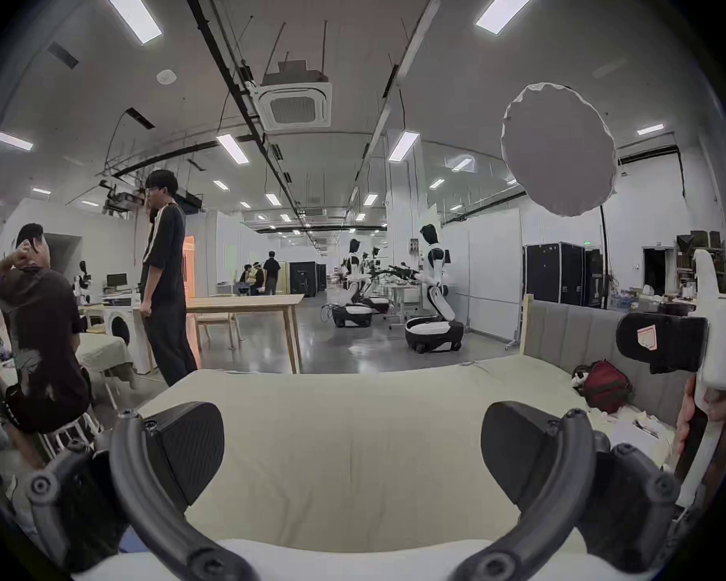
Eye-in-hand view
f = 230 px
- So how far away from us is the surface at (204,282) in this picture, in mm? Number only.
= 5779
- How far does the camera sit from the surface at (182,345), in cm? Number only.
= 119.8
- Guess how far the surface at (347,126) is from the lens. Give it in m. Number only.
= 5.150
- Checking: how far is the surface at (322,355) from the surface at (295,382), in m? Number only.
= 1.681
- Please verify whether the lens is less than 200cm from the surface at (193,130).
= nope
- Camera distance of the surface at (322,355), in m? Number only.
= 2.652
